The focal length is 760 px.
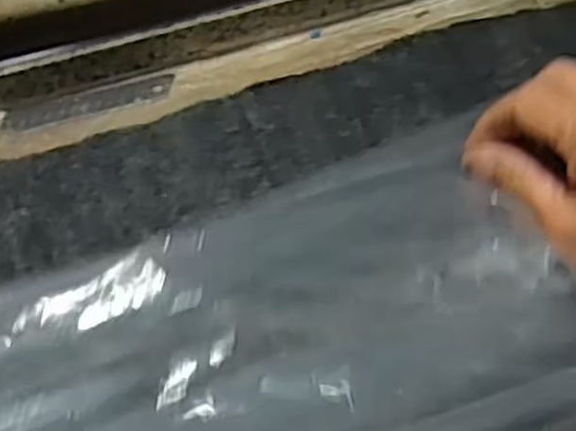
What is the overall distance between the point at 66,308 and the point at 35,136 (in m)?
0.15

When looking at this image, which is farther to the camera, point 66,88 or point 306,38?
point 306,38

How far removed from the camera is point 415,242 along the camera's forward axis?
36.5 centimetres

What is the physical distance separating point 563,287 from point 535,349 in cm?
3.3

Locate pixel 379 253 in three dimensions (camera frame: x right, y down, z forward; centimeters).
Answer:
(4.1, 1.8, 35.8)

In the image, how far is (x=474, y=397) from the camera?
0.34 m

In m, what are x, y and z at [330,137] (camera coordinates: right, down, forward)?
(0.021, -0.040, 0.403)

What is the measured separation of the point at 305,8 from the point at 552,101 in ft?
0.49

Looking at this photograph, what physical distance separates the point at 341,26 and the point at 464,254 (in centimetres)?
16.2

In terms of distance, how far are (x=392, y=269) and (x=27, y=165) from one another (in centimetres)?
18.8

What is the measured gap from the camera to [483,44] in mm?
445

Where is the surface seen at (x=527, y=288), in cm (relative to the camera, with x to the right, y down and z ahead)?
(10.6, 3.3, 36.1)

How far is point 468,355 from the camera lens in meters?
0.34

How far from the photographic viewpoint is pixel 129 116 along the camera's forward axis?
1.317ft

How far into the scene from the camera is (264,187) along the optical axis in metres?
0.38

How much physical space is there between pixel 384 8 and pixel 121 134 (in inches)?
6.84

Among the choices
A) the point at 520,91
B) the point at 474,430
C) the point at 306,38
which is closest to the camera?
the point at 474,430

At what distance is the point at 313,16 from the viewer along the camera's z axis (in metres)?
0.44

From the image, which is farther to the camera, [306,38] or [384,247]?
[306,38]

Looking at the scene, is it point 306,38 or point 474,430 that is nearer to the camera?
point 474,430

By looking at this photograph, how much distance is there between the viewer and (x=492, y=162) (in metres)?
0.38

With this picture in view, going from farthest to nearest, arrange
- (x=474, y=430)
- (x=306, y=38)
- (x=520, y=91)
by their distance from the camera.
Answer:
(x=306, y=38) > (x=520, y=91) > (x=474, y=430)

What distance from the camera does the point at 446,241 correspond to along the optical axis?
0.37 meters
